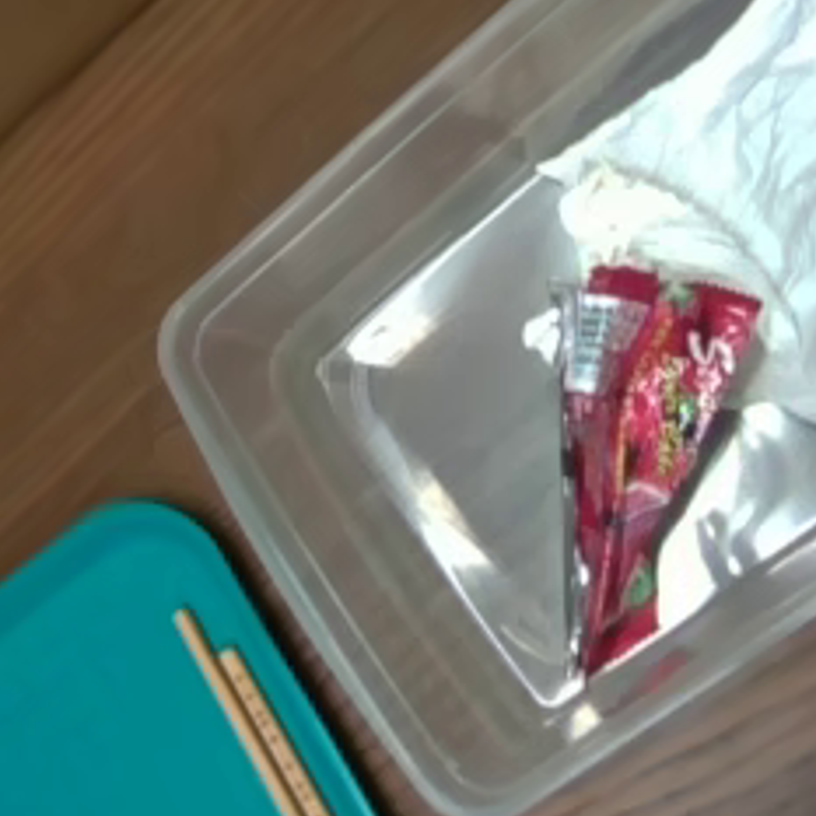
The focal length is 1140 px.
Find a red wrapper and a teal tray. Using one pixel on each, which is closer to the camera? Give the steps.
Red wrapper: pixel (656, 330), depth ≈ 36.5 cm
Teal tray: pixel (36, 765), depth ≈ 48.2 cm
Compare the depths: 36.5 < 48.2
Answer: red wrapper
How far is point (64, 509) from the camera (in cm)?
50.6
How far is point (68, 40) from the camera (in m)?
0.530
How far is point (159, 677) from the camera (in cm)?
46.7
